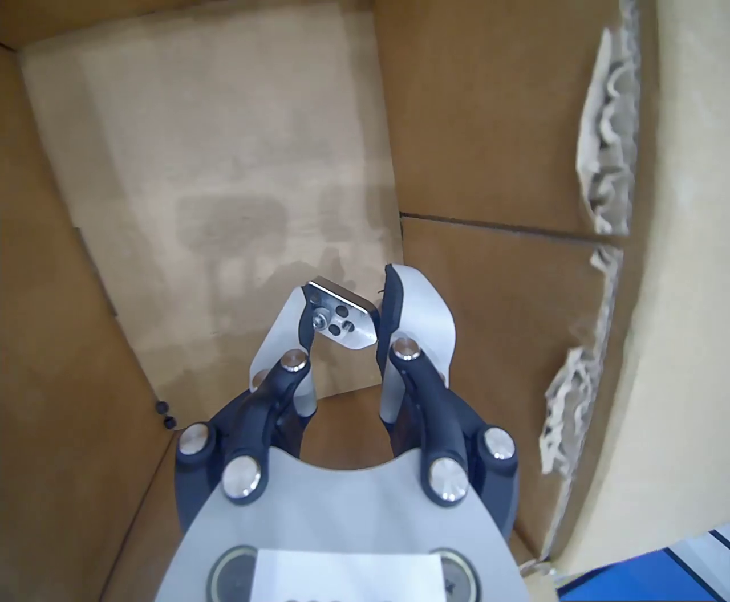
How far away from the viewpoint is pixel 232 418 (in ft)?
0.243

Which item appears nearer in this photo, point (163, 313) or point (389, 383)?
point (389, 383)

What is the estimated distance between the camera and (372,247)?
206mm

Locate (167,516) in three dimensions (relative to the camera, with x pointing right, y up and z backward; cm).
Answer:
(-11.7, -14.6, -16.4)

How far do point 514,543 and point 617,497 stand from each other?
0.223ft

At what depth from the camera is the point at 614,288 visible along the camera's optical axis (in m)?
0.064

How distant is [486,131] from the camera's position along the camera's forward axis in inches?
3.61

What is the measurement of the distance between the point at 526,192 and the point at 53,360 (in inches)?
9.19

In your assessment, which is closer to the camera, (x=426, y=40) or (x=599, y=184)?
(x=599, y=184)

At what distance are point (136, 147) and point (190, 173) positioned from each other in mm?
34

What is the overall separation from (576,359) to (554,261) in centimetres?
3.0

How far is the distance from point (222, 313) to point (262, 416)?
15.3 centimetres

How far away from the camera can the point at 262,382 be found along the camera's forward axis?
82mm

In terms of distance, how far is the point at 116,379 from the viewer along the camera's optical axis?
0.180 m

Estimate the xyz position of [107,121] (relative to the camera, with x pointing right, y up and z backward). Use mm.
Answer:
(-147, 102, -154)

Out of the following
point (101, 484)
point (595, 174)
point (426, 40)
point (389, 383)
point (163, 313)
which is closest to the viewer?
point (595, 174)

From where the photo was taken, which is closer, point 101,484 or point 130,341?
point 101,484

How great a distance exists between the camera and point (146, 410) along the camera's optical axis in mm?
203

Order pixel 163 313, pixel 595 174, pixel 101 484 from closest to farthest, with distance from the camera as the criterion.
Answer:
1. pixel 595 174
2. pixel 101 484
3. pixel 163 313

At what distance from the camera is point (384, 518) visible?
1.93 inches

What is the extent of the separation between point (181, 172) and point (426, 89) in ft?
0.499

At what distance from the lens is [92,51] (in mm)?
141

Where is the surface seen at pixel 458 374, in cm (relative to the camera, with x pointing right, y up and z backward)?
(6.5, -5.2, -16.2)
